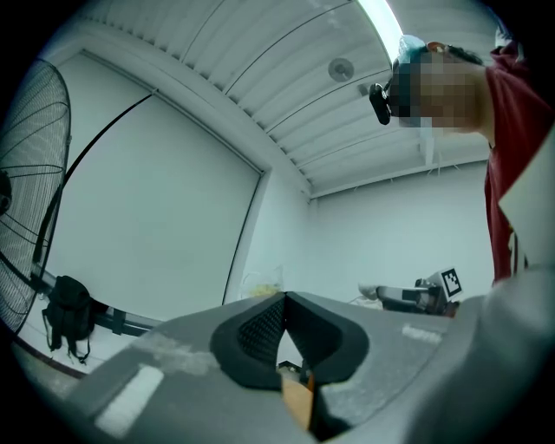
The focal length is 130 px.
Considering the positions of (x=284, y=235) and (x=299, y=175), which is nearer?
(x=284, y=235)

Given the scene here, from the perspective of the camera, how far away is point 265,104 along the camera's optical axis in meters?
1.191

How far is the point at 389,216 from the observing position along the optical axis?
1.439m

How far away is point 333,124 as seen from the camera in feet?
4.163

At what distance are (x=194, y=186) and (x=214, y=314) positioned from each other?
4.428ft

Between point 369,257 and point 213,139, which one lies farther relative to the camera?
point 369,257

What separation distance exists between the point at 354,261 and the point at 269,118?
210.4 centimetres

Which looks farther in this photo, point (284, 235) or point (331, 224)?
point (331, 224)

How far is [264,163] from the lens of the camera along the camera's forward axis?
1657mm

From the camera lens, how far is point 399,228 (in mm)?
1303

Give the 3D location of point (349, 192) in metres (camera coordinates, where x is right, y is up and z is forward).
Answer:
(1.147, 0.501, 1.985)

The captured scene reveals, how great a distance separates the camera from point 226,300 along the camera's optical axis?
1105 mm

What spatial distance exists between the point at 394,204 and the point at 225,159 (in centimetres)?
227.2

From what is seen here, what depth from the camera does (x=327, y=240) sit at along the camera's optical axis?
1879 millimetres

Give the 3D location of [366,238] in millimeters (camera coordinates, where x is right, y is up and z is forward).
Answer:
(1145, -197, 1538)

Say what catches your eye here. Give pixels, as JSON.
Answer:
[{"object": "tea bag", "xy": [259, 284]}]

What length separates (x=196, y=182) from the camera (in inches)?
43.73

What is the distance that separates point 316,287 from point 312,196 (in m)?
1.475
